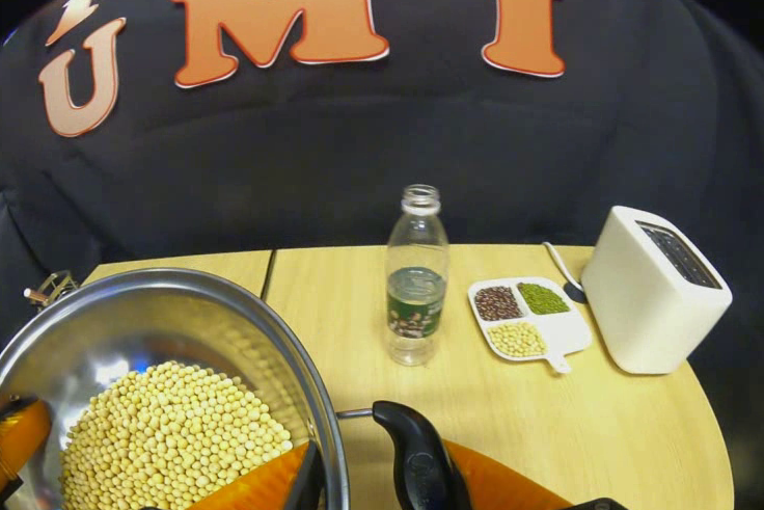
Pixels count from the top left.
Prompt: Between the white toaster and the plastic bottle seen at [415, 247], which would max() with key set to pixel x return, the white toaster or the plastic bottle seen at [415, 247]?
Response: the white toaster

Prompt: After a quarter turn to the left, which edge would the white toaster be closer to, the bottom or top?
Response: top

Prompt: Which side of the photo is the divided bean tray seen at [563, 327] on, right or left?
Response: right

